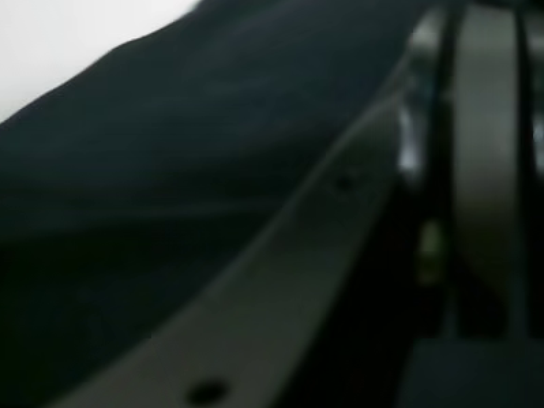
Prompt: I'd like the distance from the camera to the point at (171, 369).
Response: 68 mm.

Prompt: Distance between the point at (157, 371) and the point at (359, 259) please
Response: 21 mm.

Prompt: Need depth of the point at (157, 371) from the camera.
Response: 68 mm.

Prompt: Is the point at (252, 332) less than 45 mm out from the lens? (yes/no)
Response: No.

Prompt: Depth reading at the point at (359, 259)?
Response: 77 mm.

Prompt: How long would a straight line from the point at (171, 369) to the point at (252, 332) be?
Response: 7 mm.

